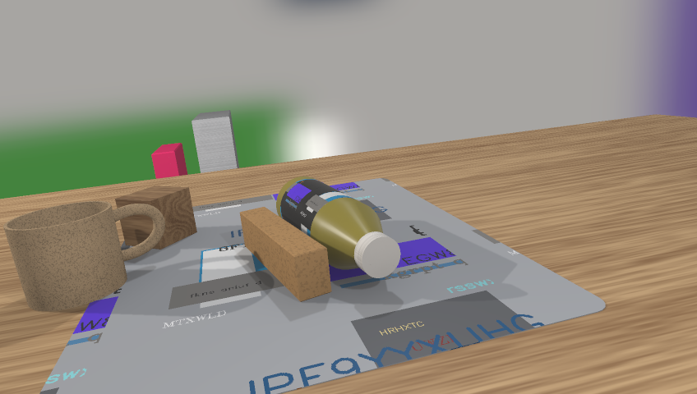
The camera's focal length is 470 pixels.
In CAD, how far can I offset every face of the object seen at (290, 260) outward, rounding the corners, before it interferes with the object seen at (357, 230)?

5 mm

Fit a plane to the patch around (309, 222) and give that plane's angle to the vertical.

22 deg

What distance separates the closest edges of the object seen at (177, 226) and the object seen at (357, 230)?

99 mm

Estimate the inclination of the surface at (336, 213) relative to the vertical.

56 deg

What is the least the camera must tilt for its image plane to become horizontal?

75 deg

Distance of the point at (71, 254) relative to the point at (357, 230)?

212 mm

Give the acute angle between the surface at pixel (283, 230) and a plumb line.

90 deg

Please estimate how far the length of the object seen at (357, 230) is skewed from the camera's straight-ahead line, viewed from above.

22 deg

